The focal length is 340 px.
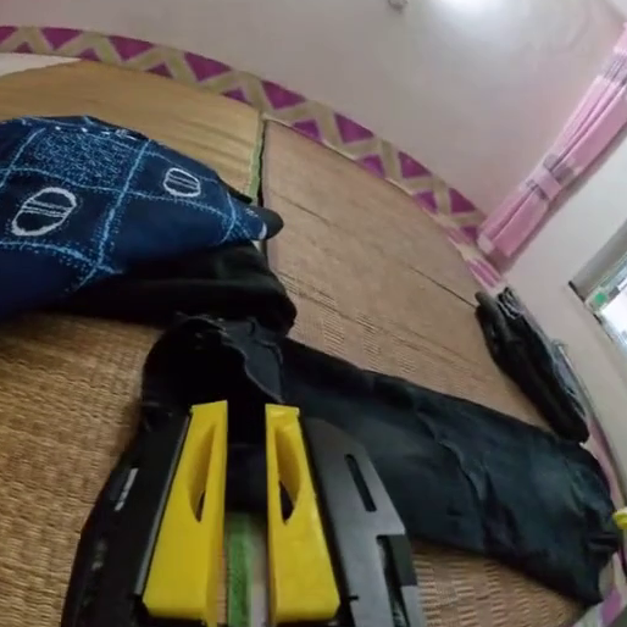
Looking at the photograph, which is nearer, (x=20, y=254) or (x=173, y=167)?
(x=20, y=254)

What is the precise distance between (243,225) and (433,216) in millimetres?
1616

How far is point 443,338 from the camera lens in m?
0.561

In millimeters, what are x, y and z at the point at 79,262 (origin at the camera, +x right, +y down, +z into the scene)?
(-140, -39, 183)

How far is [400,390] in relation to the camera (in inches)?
14.25

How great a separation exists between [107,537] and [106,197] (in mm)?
263

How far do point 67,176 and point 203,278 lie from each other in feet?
0.484

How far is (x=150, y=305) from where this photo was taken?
0.235 m

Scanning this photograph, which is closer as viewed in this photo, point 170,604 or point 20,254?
point 170,604

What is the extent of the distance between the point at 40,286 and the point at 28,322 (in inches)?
1.54

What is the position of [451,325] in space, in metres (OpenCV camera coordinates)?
(0.261, 0.012, 0.637)

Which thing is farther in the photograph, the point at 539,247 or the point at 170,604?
the point at 539,247

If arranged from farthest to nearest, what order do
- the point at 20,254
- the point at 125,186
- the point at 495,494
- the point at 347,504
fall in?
the point at 495,494 → the point at 125,186 → the point at 20,254 → the point at 347,504

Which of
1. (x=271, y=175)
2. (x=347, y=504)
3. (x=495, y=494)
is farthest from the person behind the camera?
(x=271, y=175)

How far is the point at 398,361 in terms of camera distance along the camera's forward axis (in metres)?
0.417

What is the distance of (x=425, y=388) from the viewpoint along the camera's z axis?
40.5 centimetres

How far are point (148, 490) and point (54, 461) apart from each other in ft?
0.380

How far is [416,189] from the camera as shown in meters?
1.788

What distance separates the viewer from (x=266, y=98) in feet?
4.696

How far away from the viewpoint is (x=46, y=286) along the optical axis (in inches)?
6.71

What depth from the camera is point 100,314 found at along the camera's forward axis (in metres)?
0.218

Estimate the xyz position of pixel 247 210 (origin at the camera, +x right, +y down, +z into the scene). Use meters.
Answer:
(-0.064, -0.106, 0.344)

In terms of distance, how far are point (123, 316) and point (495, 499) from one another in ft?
1.359
